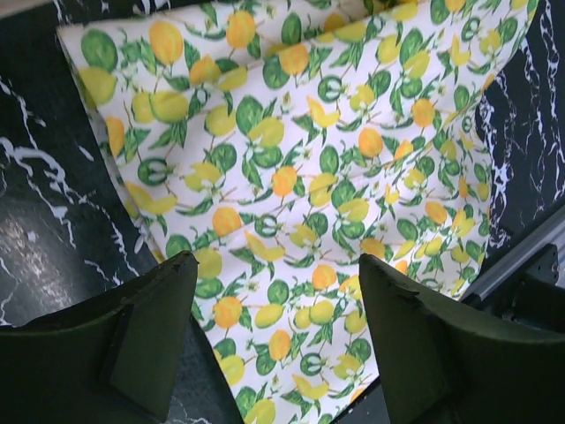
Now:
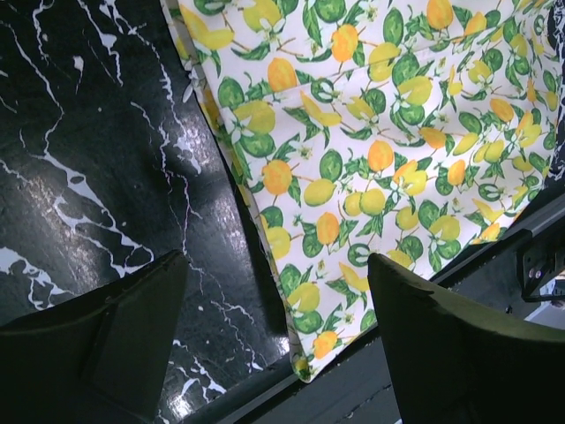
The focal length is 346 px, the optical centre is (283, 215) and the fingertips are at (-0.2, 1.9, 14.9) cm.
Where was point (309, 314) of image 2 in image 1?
out of view
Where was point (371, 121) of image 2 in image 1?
[313, 246]
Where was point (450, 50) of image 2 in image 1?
[382, 175]
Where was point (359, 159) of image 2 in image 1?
[304, 283]
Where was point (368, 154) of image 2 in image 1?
[312, 278]
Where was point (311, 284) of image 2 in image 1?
[266, 400]
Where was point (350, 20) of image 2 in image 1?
[287, 163]
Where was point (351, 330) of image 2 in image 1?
out of view
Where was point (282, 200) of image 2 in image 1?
[234, 331]
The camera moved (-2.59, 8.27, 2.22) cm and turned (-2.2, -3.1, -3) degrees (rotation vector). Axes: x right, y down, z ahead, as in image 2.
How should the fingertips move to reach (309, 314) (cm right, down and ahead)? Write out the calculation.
Match in image 1: out of view, so can't triangulate
Depth ≈ 24.7 cm
Right of the camera = (x - centre x) · depth / focal length = (309 - 283) · 24.7 / 346 = 1.9 cm
Down from the camera = (y - centre y) · depth / focal length = (314 - 215) · 24.7 / 346 = 7.1 cm
Offset = (right, down, depth) - fingertips = (1.9, 7.1, 24.7) - (-0.2, 1.9, 14.9) = (2.1, 5.2, 9.8) cm
If I closed now, would that point be between the fingertips? no
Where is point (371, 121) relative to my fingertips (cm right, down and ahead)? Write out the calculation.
Match in image 1: (313, 246)
Lens distortion: small
Corrected for the turn = (313, 246) rotated by (2.2, 3.1, 3) degrees = (331, 235)
Shift in y = 235 - 121 = 114 px
Pixels from centre = 235 - 215 = 20 px
Depth = (focal length · move down - pixels from centre · move ahead) / shift = (346 · 8.27 - 20 · 2.22) / 114 = (2861.42 - 44.4) / 114 = 2817.02 / 114 = 24.7 cm
Right of the camera = (x - centre x) · depth / focal length = (371 - 283) · 24.7 / 346 = 6.3 cm
Down from the camera = (y - centre y) · depth / focal length = (121 - 215) · 24.7 / 346 = -6.7 cm
Offset = (right, down, depth) - fingertips = (6.3, -6.7, 24.7) - (-0.2, 1.9, 14.9) = (6.5, -8.6, 9.8) cm
If I closed now, would that point be between the fingertips? no
